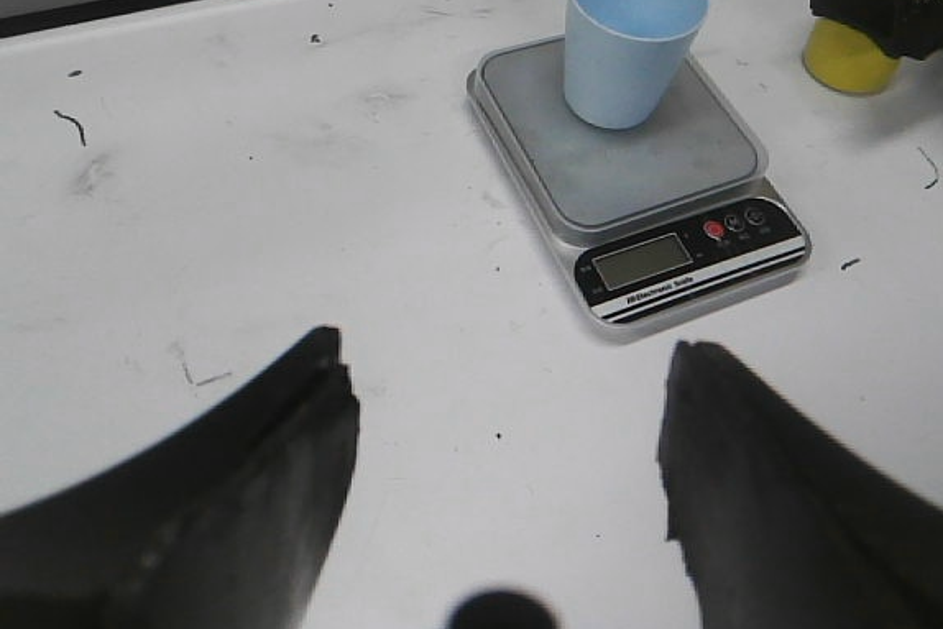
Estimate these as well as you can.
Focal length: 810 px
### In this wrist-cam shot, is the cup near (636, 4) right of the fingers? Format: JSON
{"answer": true}

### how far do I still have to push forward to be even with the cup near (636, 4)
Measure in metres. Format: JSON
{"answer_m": 0.371}

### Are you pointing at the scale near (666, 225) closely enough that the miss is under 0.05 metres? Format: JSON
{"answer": false}

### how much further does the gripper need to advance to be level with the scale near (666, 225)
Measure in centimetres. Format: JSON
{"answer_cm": 33.0}

